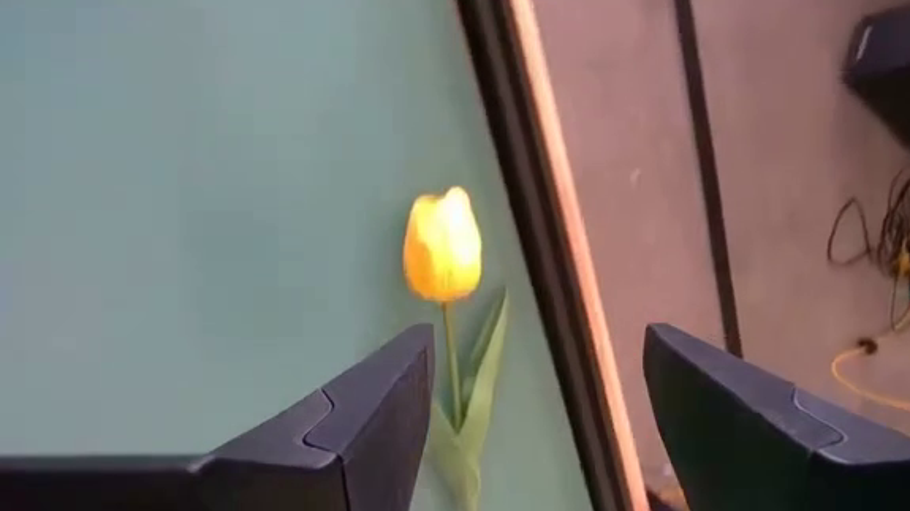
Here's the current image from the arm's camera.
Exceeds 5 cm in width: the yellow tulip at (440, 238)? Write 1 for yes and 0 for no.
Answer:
0
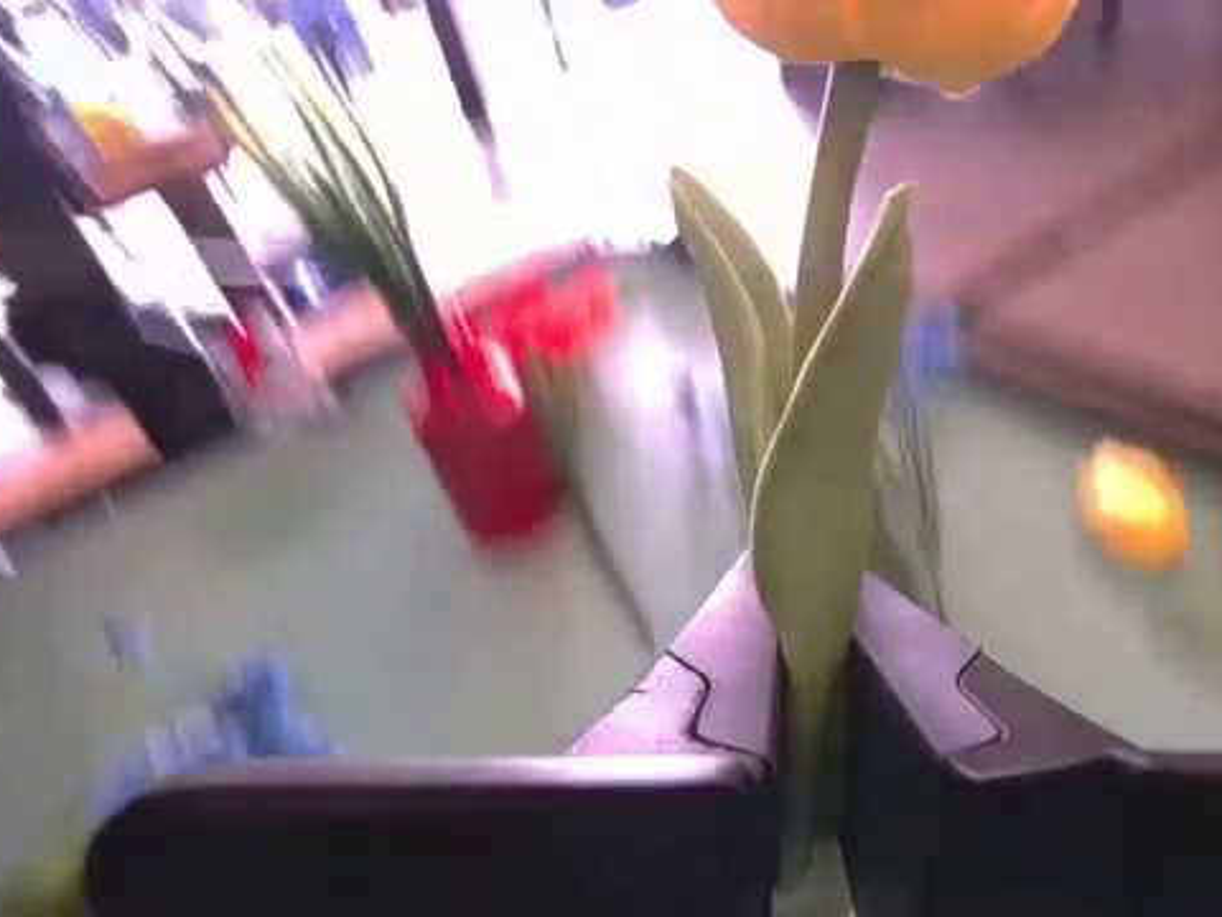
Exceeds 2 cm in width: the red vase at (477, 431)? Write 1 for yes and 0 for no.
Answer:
1
